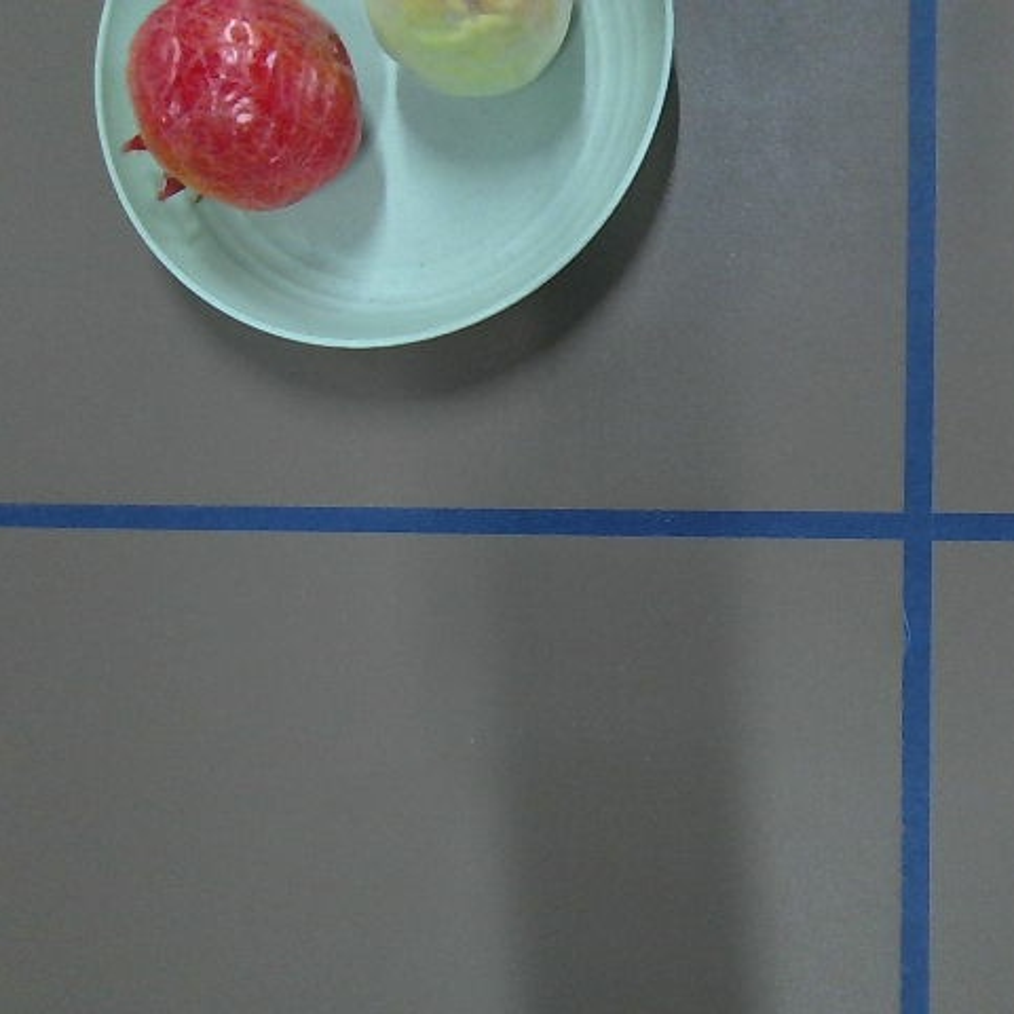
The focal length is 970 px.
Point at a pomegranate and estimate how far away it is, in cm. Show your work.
Location: (243, 85)
Edges: (134, 105), (360, 105)
Apparent size = 360 - 134 = 226 px
True size ≈ 7.6 cm
Depth = focal length · true size / apparent size = 970 · 7.6 / 226 = 32.6 cm
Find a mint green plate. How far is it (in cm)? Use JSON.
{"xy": [467, 199], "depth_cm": 38.5}
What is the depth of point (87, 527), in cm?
40.9
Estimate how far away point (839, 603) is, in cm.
36.7
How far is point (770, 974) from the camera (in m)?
0.36
